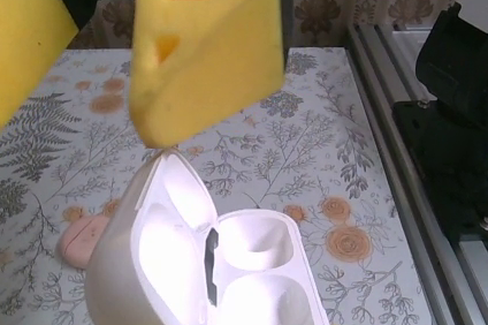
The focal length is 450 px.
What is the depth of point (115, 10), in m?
0.646
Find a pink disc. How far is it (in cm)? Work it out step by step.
Location: (78, 241)
Edge pixels: (68, 264), (92, 214)
Apparent size = √((92 − 68)² + (264 − 214)²) = 55 px
Physical size ≈ 4.6 cm
Depth = focal length × physical size ÷ apparent size = 450 × 4.6 ÷ 55 = 37.6 cm
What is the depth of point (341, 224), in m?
0.403
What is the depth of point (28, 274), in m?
0.363
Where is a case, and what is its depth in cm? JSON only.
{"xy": [259, 312], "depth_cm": 7.7}
